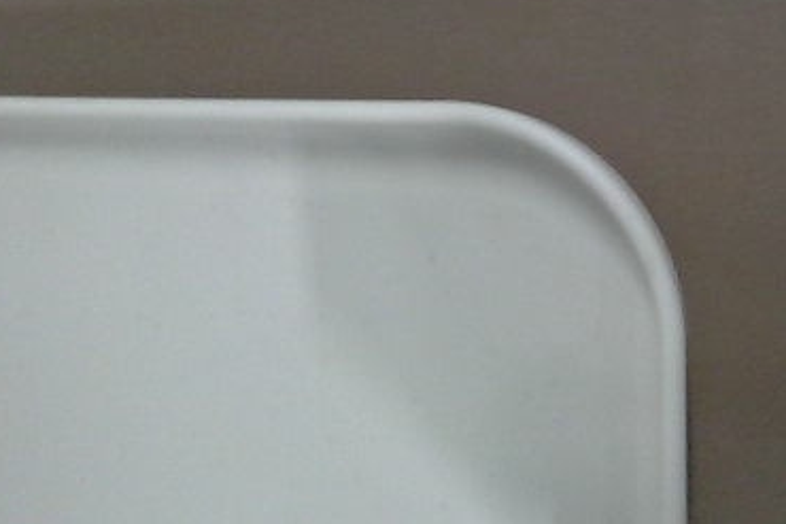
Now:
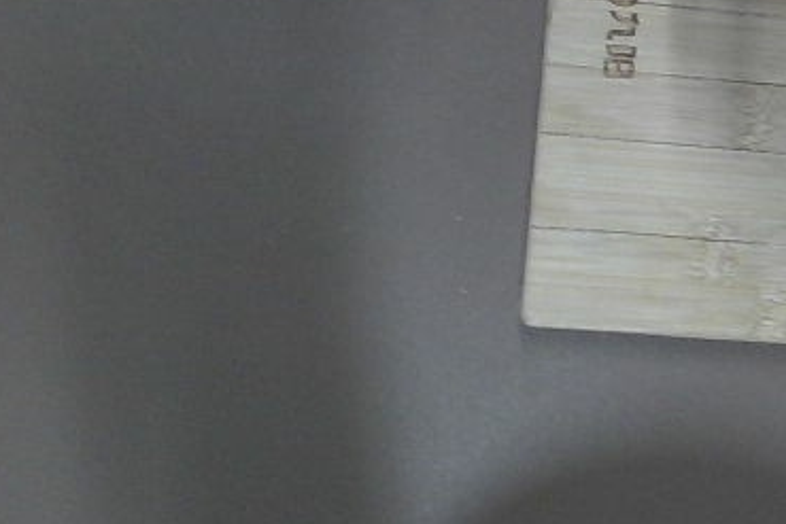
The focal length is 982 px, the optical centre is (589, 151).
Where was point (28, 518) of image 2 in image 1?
out of view
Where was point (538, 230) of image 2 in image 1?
out of view
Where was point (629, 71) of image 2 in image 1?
out of view
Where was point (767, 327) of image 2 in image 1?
out of view
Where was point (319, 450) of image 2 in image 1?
out of view
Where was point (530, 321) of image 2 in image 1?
out of view
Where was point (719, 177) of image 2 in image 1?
out of view
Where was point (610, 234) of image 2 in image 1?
out of view
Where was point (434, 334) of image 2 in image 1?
out of view
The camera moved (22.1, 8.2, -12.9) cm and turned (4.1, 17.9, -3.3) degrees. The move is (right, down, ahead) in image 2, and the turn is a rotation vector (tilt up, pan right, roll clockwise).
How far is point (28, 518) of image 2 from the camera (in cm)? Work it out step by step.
Same point in image 1: out of view, so can't triangulate
Depth by eye ≈ 32.6 cm
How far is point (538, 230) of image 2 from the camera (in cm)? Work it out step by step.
Same point in image 1: out of view, so can't triangulate
Depth by eye ≈ 31.6 cm
